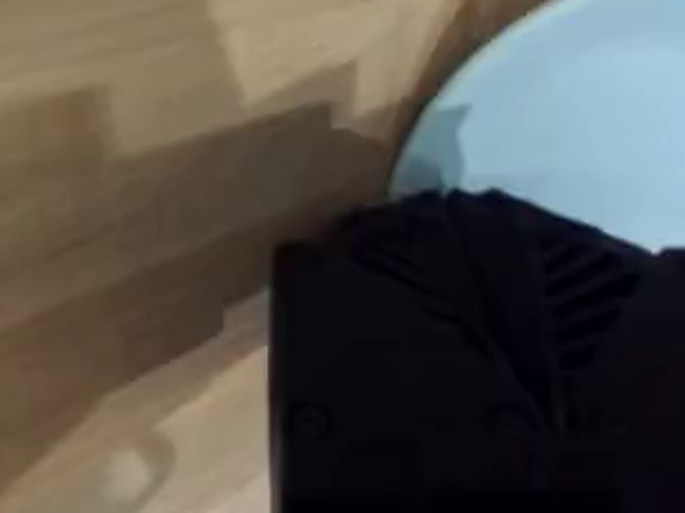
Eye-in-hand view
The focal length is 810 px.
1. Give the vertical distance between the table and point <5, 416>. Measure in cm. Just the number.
0.0
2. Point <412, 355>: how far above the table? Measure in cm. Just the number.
5.6
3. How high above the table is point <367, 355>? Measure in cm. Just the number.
5.2
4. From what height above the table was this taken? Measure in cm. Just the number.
9.8
